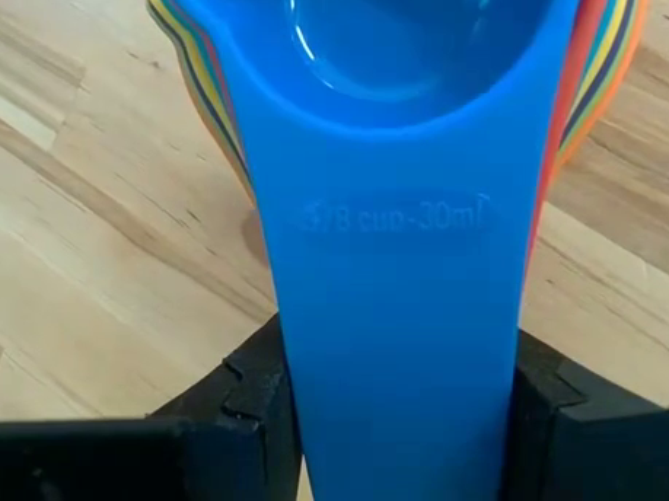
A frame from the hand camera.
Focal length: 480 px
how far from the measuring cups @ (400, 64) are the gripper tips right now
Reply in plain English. The gap from the gripper tips to the measuring cups @ (400, 64) is around 0.062 metres.
